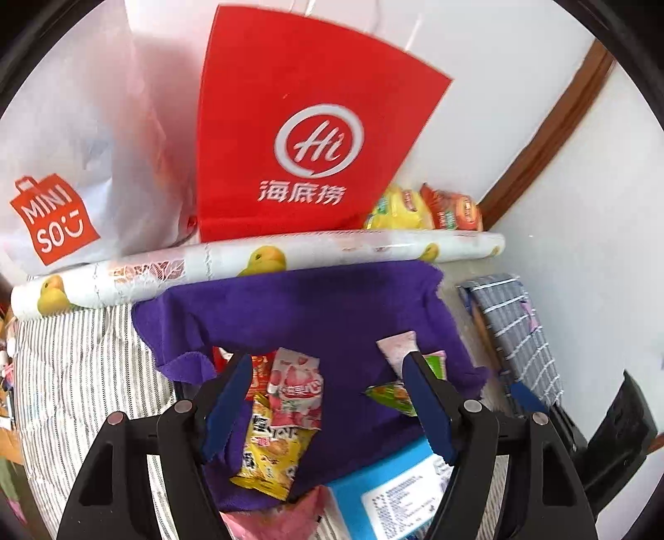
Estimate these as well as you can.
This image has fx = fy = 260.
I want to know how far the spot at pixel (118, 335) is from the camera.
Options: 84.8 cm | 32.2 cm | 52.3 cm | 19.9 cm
19.9 cm
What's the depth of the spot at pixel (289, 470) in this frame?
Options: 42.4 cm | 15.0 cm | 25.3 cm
15.0 cm
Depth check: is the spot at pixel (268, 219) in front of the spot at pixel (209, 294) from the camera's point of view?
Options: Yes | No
No
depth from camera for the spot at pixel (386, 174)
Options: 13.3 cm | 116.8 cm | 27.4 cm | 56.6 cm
27.4 cm
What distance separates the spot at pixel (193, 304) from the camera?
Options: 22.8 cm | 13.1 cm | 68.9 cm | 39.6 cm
22.8 cm
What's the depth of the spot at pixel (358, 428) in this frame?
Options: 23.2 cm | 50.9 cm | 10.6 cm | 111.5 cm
23.2 cm
